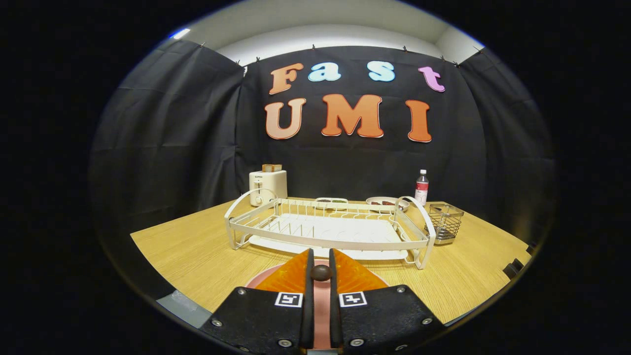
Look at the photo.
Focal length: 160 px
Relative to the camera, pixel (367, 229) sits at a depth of 16 in.
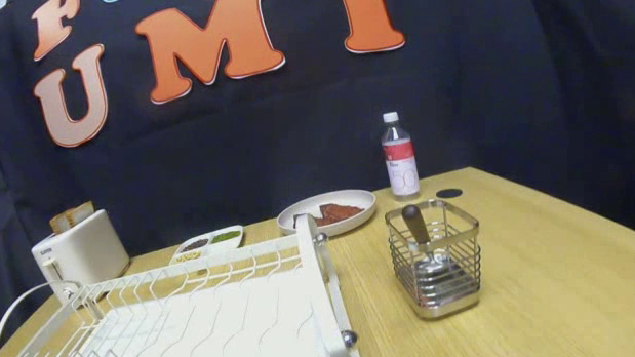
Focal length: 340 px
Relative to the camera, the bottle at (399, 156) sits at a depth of 25 in.
